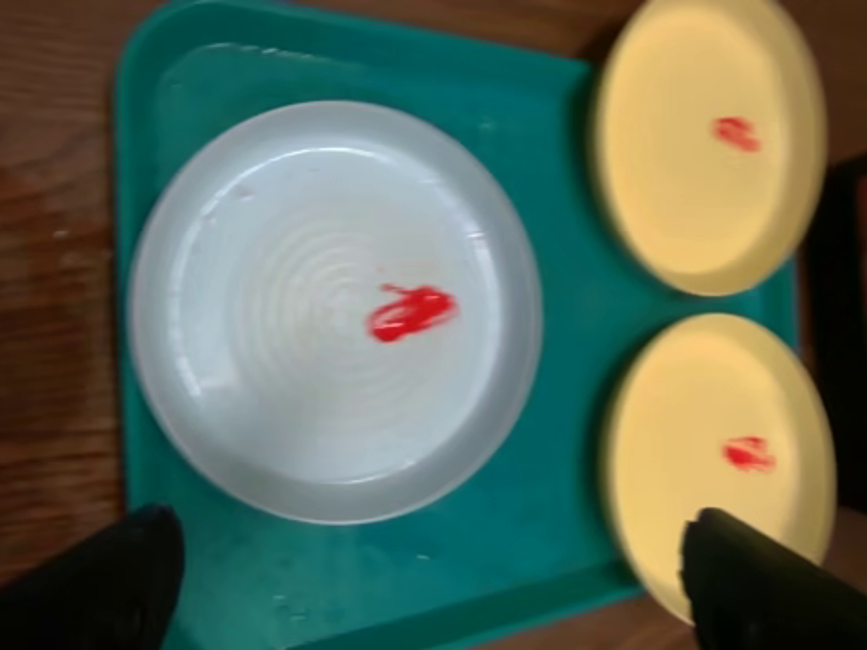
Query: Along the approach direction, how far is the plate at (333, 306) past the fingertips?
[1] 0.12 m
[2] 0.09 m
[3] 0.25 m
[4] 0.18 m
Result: [4]
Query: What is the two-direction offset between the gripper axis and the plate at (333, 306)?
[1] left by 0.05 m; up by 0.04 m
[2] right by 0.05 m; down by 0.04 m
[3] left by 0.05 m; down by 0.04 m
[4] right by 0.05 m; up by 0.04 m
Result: [3]
